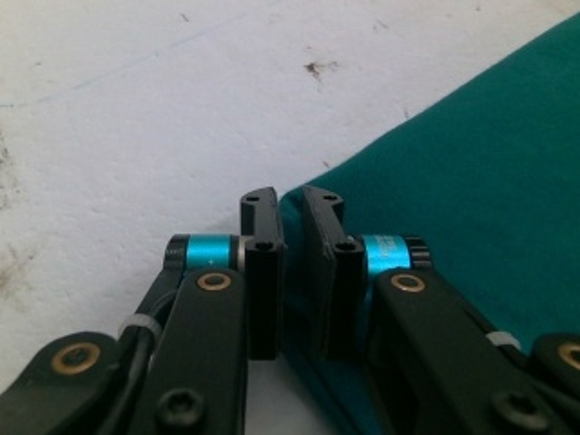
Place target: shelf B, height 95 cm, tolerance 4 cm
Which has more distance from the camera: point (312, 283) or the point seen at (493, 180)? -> the point seen at (493, 180)
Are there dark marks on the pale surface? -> Yes, there are a few dark marks on it.
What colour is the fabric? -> The fabric is dark green, with a teal tint.
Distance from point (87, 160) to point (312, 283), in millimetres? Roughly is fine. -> around 84 mm
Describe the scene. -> A black two-fingered gripper with bright blue cylindrical parts reaches over a pale, marked surface. A piece of dark green fabric lies on the right, with its corner between and below the gripper's fingers.
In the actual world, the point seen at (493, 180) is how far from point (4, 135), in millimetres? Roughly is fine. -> around 155 mm
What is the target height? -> The target height is 95 cm.
